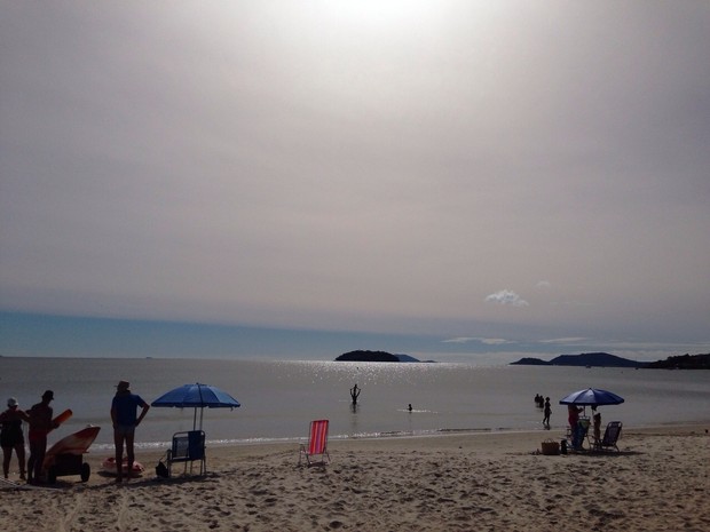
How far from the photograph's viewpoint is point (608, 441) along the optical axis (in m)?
15.5

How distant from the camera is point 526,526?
7.60 m

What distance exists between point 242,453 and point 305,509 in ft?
37.7

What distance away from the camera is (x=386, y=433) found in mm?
28578

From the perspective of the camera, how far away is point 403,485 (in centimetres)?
971

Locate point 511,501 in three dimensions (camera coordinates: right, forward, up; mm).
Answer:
(2247, 8742, -3391)

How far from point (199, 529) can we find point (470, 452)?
32.2ft

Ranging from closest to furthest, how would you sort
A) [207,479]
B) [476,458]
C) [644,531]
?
[644,531]
[207,479]
[476,458]

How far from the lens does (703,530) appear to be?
278 inches

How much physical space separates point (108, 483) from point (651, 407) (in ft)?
156

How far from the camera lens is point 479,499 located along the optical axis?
29.1 ft

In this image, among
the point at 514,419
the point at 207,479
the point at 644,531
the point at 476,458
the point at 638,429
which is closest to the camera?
the point at 644,531

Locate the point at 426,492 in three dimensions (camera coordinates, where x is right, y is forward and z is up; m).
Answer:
(1.09, 9.29, -3.46)

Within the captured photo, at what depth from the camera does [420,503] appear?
8.70 metres

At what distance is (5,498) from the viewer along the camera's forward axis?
884cm

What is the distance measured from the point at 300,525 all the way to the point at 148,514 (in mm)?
2103

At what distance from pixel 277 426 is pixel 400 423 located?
702cm

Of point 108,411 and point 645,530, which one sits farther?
point 108,411

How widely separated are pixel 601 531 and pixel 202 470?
7.19m

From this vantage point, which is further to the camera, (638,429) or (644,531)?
(638,429)

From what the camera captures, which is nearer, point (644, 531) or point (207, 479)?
point (644, 531)

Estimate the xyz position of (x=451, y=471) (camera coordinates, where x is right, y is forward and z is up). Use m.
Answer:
(1.74, 10.91, -3.70)

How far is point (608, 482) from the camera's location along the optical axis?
9.89 meters
